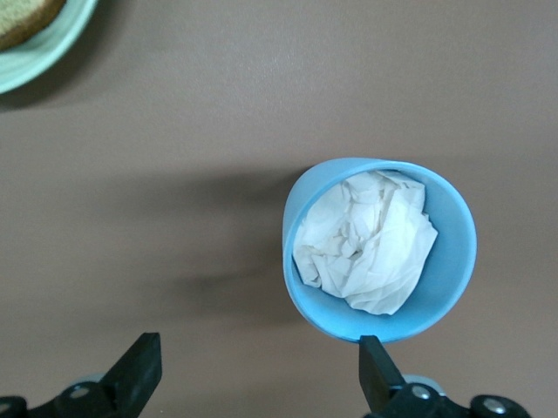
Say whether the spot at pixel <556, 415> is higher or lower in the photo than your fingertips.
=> Lower.
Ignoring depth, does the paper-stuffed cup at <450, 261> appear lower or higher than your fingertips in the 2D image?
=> Higher.
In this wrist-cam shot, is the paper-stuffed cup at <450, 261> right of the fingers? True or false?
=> True.
